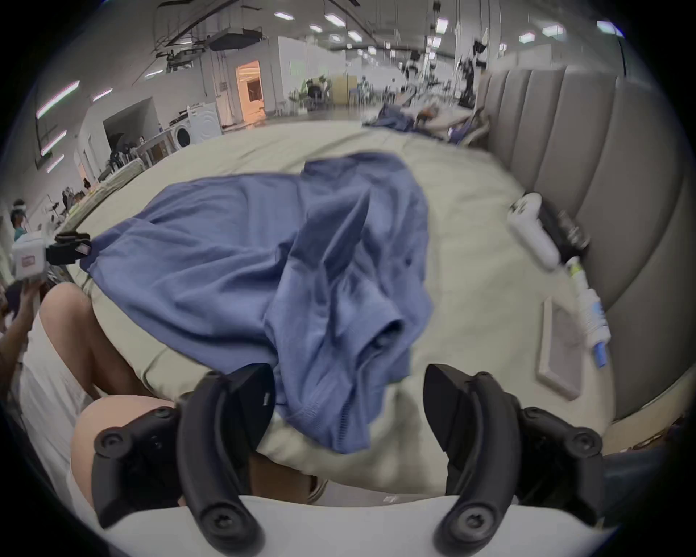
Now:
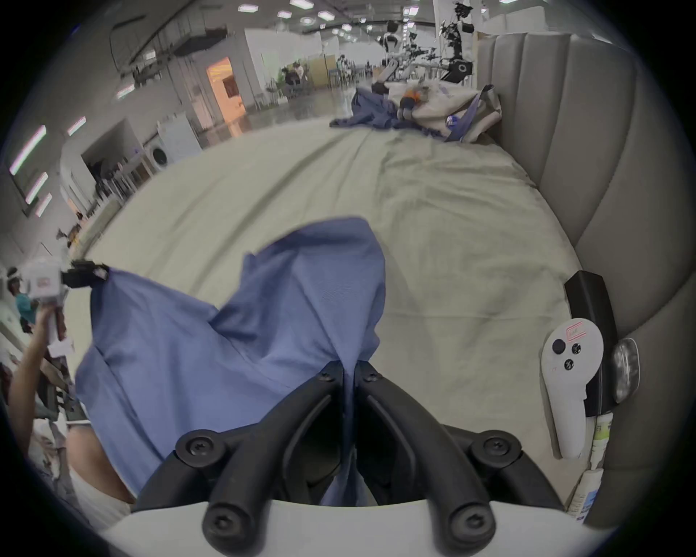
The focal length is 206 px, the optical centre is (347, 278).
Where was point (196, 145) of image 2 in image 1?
[220, 133]
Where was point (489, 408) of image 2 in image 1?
[479, 221]
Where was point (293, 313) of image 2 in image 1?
[366, 171]
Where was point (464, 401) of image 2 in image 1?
[463, 215]
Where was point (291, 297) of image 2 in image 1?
[364, 167]
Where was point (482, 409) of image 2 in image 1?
[475, 220]
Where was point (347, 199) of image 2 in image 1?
hidden
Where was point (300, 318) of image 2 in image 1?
[371, 171]
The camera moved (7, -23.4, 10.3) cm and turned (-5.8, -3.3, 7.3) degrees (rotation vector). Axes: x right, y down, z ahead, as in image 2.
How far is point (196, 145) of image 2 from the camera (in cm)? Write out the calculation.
Match in image 1: (220, 133)
Lens distortion: too large to triangulate
Depth by eye ≈ 210.9 cm
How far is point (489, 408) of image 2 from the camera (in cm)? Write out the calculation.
Match in image 1: (479, 221)
Lens distortion: too large to triangulate
Depth by eye ≈ 12.0 cm
